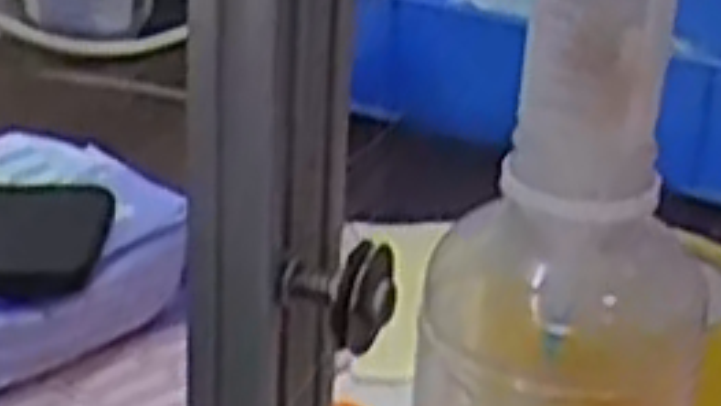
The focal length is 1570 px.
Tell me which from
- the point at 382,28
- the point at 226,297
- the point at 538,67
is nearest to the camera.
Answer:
the point at 226,297

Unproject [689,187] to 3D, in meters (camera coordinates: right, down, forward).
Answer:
(0.161, -0.008, 0.763)

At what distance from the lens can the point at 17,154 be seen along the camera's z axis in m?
0.652

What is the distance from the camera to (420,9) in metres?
0.760

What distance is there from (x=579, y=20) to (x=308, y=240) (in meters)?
0.087

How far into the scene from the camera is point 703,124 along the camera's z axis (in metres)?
0.724

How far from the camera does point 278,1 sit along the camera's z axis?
31.1 centimetres

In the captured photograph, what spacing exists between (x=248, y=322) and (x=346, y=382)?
0.802 ft

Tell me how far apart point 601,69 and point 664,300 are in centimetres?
7.0

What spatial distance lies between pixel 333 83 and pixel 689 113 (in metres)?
0.414

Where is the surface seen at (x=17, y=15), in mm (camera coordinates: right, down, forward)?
(-184, -101, 870)

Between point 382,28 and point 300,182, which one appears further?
point 382,28

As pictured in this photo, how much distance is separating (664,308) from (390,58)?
0.375m

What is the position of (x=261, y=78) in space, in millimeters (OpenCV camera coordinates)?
(-20, -25, 317)

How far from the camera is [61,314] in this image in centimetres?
54.5

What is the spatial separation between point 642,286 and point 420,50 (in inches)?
14.51

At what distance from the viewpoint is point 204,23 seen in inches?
12.48

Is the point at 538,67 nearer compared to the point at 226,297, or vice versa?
the point at 226,297

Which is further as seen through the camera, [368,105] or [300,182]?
[368,105]

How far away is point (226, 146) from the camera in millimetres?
324

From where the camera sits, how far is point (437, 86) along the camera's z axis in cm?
75.7

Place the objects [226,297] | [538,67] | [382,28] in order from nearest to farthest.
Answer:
[226,297], [538,67], [382,28]

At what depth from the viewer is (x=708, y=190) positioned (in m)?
0.750
